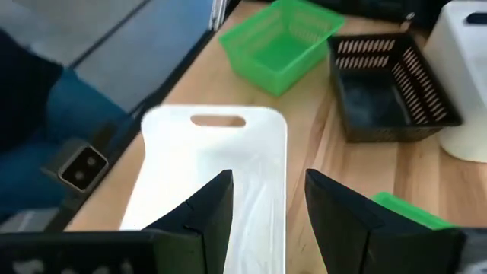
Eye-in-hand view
Q1. Rotate the picture 90 degrees clockwise: which edge, top or bottom, is the black basket near (394, 103) now closer to?
A1. bottom

Q2. If you cut the picture in two and binned the half with the part of the white basket near (455, 49), which half, right or left, did you bin?
A2. right

Q3. To turn away from the black basket near (394, 103), should the wrist camera pan right or left?
A3. left

